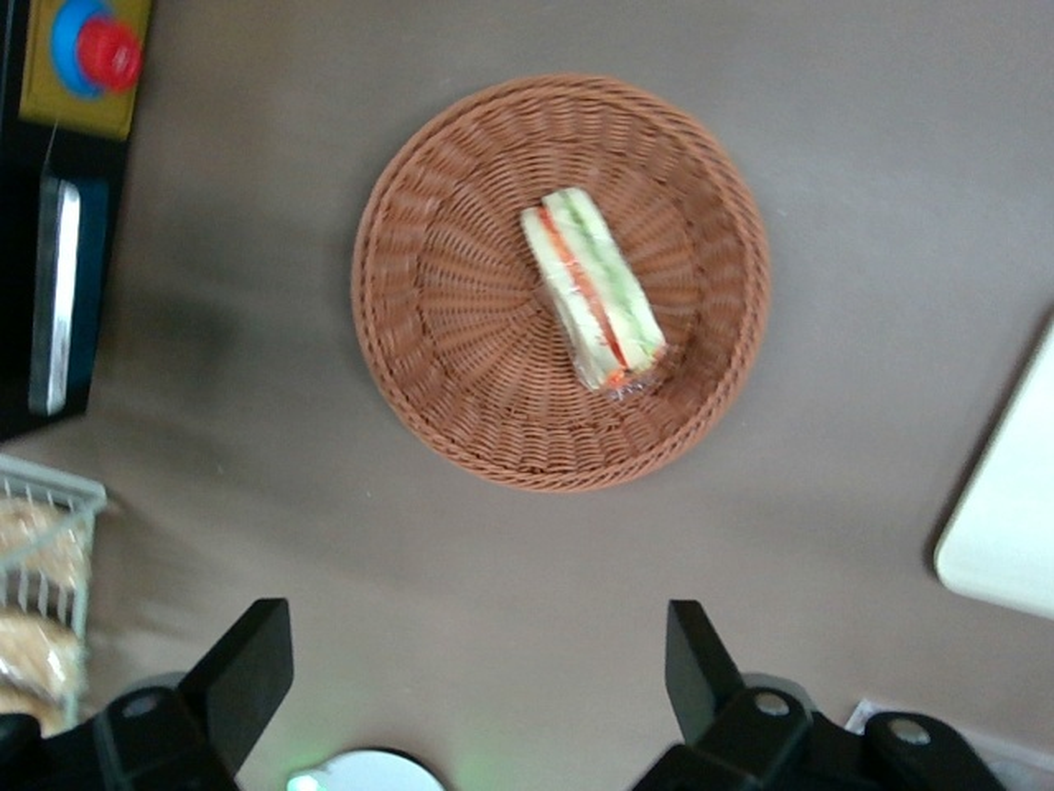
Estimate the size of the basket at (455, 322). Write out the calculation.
Physical size ~ 29.1 cm
Edge pixels: (560, 74), (560, 490)
Size in pixels = 490 - 74 = 416 px
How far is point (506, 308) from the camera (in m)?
0.496
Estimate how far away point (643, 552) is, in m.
0.570
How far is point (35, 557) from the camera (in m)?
0.575
